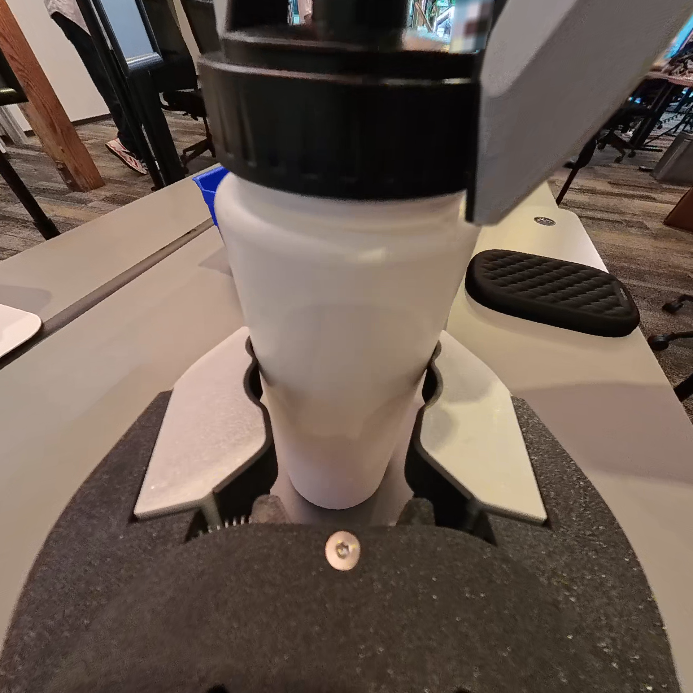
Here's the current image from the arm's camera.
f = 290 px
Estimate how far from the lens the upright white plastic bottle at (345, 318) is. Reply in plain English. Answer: Judging by eye, the upright white plastic bottle at (345, 318) is 2.7 inches from the camera.
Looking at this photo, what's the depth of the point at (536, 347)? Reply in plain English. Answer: In camera coordinates, the point at (536, 347) has a depth of 11.9 inches.
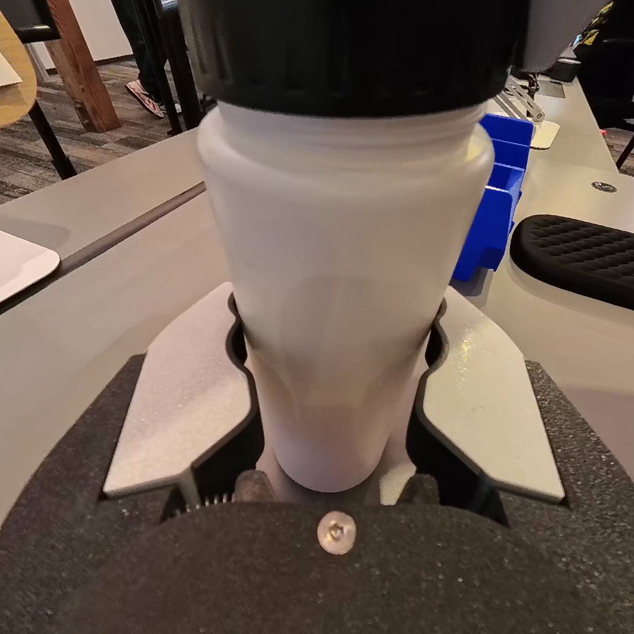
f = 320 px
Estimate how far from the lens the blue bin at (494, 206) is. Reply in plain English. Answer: Judging by eye, the blue bin at (494, 206) is 9.7 inches from the camera.
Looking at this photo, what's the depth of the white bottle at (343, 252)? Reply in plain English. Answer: In camera coordinates, the white bottle at (343, 252) has a depth of 2.6 inches.
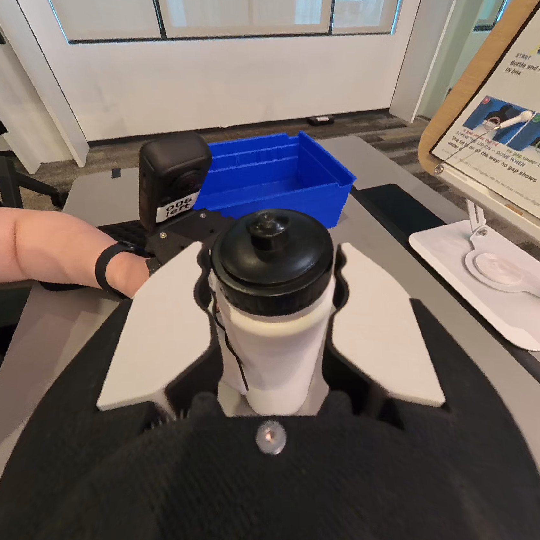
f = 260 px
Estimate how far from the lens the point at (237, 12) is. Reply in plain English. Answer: Judging by eye, the point at (237, 12) is 82.7 inches from the camera.
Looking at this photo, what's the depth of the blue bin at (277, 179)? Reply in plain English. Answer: In camera coordinates, the blue bin at (277, 179) has a depth of 22.5 inches.
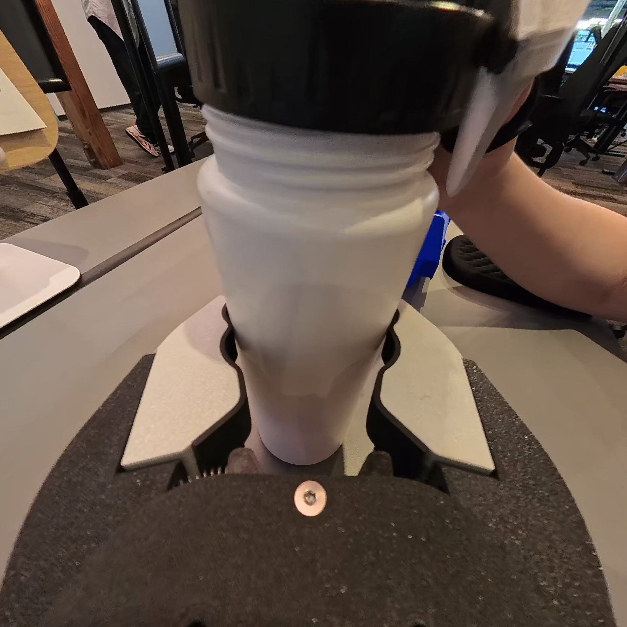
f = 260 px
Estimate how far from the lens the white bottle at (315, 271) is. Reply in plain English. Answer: Judging by eye, the white bottle at (315, 271) is 2.6 inches from the camera.
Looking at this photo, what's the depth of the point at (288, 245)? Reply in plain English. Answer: In camera coordinates, the point at (288, 245) has a depth of 2.4 inches.
